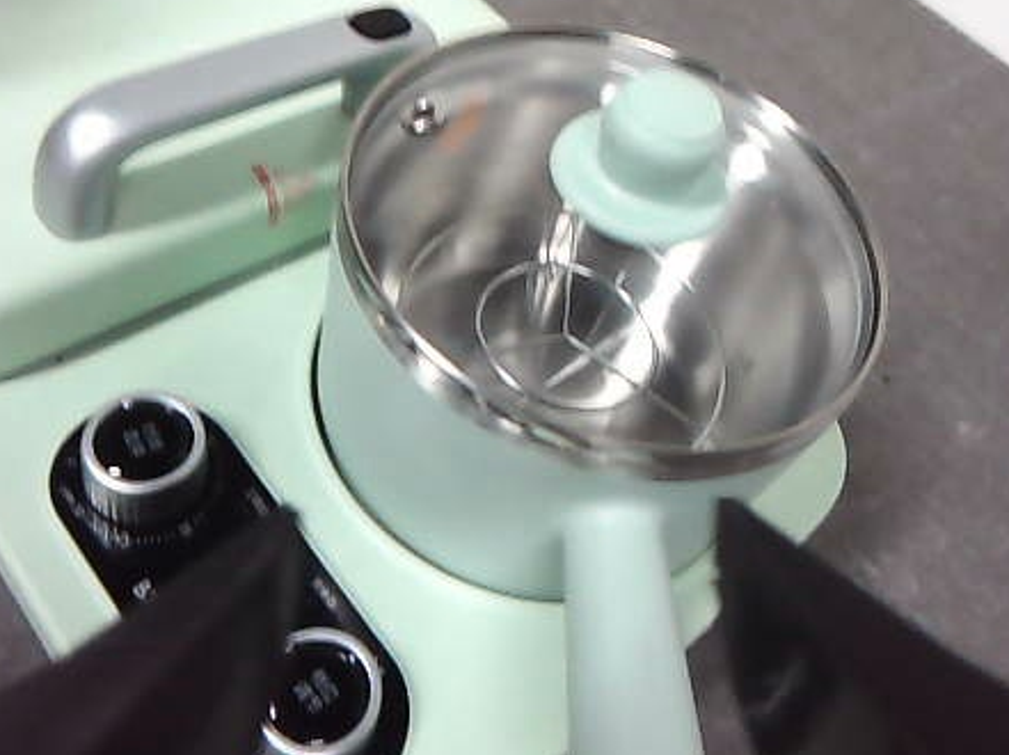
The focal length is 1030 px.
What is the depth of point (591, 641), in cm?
24.0
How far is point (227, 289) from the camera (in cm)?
34.7
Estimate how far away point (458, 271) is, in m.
0.33
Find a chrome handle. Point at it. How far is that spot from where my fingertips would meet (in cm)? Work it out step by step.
Where the fingertips would meet: pixel (513, 537), depth ≈ 12.3 cm
Chrome handle: pixel (145, 108), depth ≈ 29.4 cm
Forward = object depth - fingertip depth = 29.4 - 12.3 = 17.1 cm
Right of the fingertips ≈ -10.3 cm
Down from the fingertips ≈ -8.1 cm
Straight-line distance = √(forward² + right² + down²) = √(17.1² + (-10.3)² + (-8.1)²) = 21.5 cm
